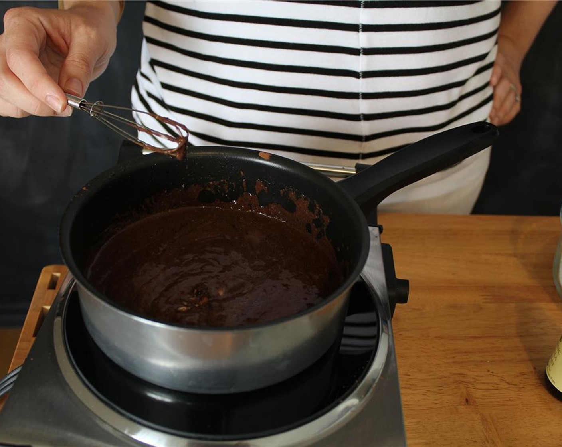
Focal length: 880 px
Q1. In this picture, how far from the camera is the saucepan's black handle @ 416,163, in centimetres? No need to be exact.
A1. 65 centimetres

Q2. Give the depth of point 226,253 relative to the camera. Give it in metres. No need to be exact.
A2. 0.63 metres

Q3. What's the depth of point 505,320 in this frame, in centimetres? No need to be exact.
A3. 72 centimetres

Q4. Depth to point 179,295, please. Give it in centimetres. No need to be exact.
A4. 59 centimetres

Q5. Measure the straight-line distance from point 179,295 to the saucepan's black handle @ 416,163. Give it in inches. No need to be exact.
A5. 8 inches

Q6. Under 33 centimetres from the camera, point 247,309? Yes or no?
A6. no

